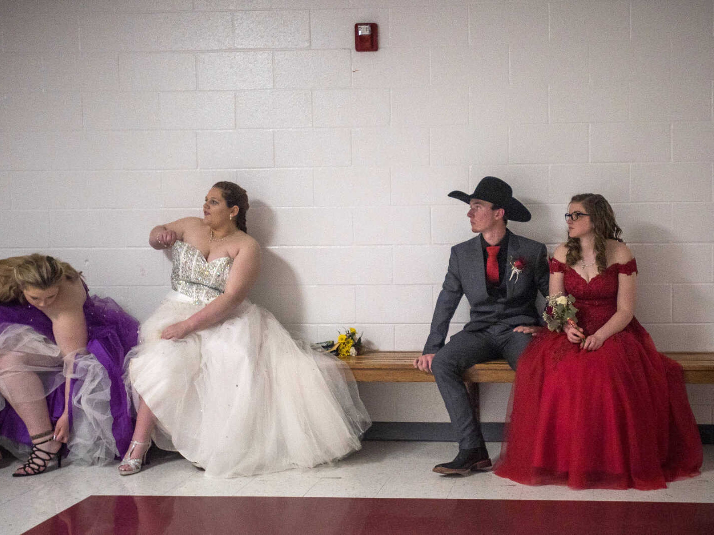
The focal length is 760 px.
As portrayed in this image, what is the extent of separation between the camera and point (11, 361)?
149 inches

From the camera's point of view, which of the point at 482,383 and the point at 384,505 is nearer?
the point at 384,505

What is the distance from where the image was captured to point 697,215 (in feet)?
13.2

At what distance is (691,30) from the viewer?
398 cm

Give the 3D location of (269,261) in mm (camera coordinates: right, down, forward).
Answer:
(-500, -32, 4332)

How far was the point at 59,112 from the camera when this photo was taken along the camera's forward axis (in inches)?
173

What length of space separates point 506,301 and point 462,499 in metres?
1.11

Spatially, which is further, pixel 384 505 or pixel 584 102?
pixel 584 102

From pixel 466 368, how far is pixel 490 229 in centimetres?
73

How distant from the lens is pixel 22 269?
373cm

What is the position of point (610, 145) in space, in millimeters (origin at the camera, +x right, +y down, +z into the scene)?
(1348, -653, 4052)

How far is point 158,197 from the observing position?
4.37 m

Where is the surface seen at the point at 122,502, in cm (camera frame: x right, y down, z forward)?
(-100, 101, 325)

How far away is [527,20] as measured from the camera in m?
4.06

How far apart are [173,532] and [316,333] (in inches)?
64.3

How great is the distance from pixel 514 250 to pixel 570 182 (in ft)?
1.74

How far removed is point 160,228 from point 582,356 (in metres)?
2.33

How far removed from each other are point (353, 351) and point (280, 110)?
140cm

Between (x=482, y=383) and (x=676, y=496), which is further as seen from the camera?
(x=482, y=383)

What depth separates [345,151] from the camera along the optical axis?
4226 mm

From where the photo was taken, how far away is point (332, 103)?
4.22 metres
